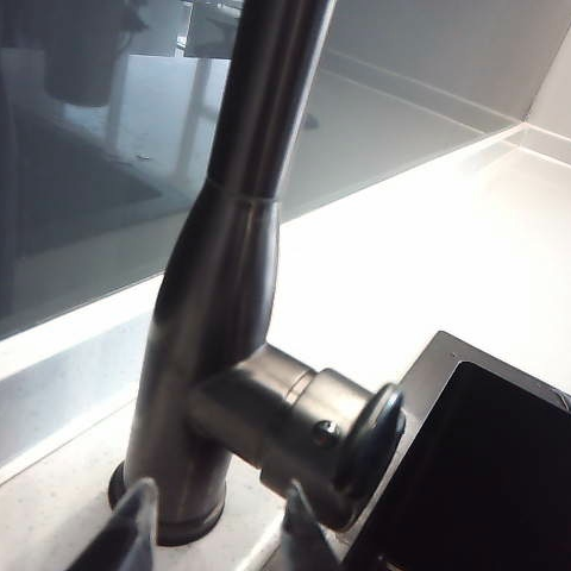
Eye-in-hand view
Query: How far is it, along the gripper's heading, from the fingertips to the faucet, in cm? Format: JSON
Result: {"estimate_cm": 7.1}
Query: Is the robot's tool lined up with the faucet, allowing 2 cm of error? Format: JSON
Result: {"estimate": false}
